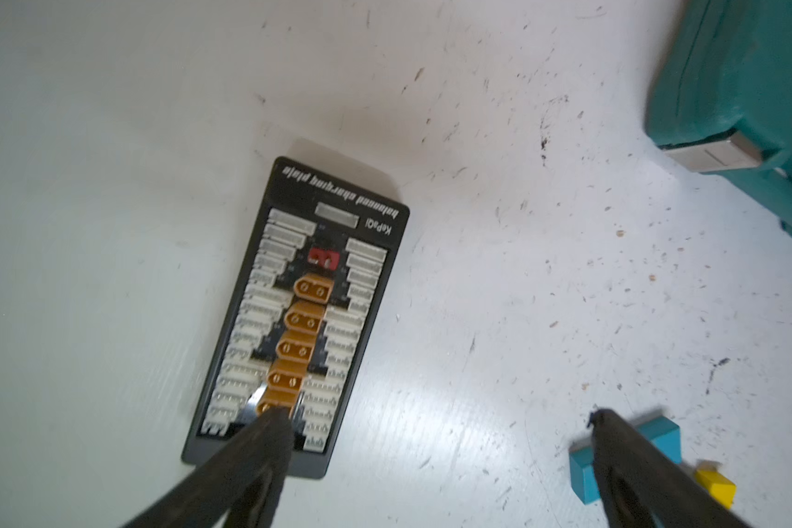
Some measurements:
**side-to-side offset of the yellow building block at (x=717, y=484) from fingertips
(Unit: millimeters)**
Looks like 234 millimeters right.

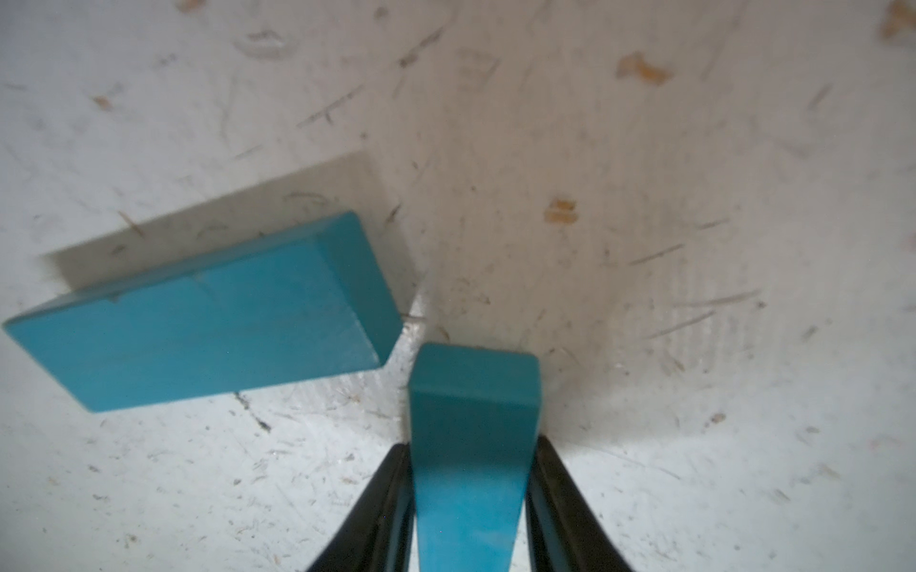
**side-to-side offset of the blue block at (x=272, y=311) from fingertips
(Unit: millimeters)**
Looks like 37 millimeters left.

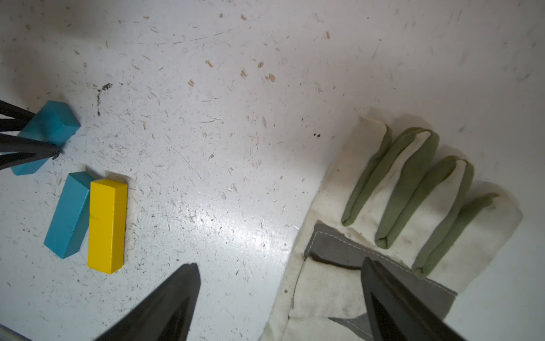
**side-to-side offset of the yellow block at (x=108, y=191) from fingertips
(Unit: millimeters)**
Looks like 163 millimeters left.

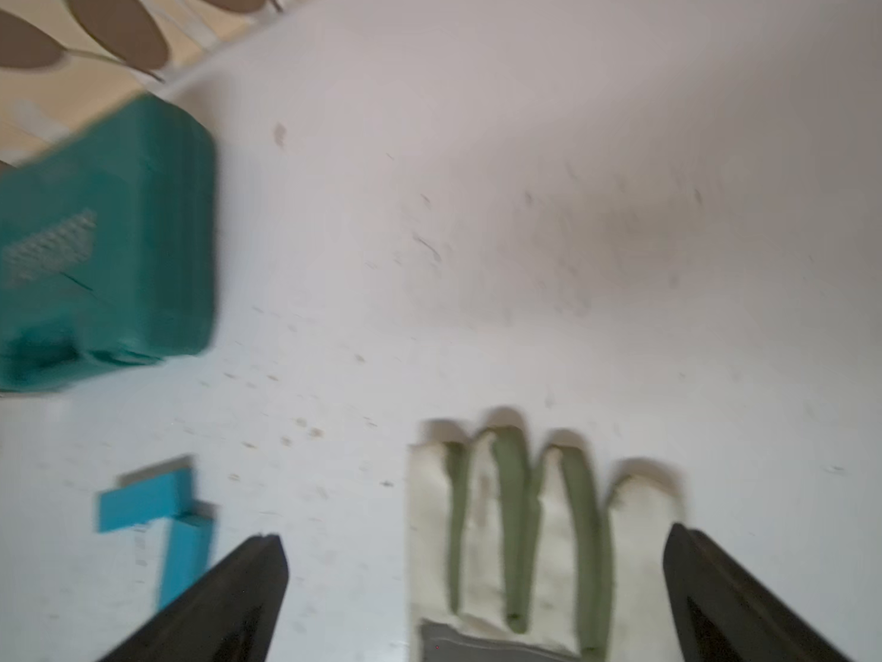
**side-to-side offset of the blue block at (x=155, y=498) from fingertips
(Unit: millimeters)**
Looks like 232 millimeters left.

